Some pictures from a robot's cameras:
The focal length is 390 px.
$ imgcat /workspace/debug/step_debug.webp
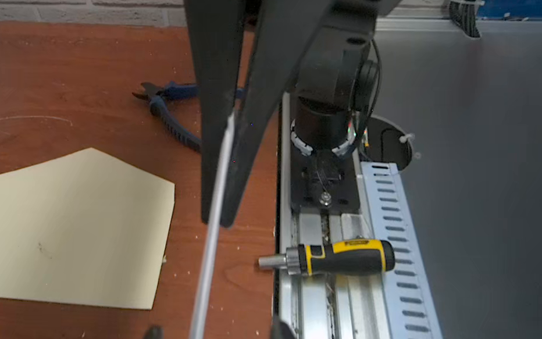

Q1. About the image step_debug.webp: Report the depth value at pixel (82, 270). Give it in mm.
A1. ~367 mm.

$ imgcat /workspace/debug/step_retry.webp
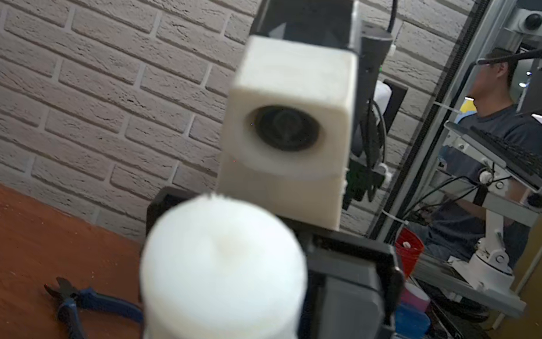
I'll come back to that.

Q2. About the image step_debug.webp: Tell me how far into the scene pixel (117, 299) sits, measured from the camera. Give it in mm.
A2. ~355 mm.

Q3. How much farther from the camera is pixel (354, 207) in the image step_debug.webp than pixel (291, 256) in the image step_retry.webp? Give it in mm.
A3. 363 mm.

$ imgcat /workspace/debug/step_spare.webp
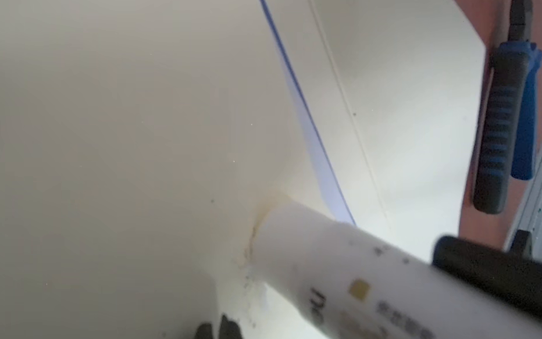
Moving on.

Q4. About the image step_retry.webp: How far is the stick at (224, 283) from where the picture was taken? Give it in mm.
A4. ~56 mm.

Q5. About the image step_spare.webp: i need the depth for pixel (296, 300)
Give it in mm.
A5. ~99 mm.

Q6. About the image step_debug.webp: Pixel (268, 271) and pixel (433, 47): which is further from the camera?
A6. Pixel (433, 47).

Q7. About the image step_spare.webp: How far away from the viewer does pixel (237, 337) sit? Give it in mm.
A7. ~91 mm.

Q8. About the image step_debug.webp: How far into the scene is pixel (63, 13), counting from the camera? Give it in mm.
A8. ~698 mm.

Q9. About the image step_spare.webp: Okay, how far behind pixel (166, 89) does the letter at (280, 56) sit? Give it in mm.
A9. ~27 mm.

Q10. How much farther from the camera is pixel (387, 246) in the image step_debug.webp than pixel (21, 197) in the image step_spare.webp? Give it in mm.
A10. 307 mm.

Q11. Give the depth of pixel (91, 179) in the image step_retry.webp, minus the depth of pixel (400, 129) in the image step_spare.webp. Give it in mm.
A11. 547 mm.

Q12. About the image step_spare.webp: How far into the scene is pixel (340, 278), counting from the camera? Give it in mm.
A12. ~89 mm.

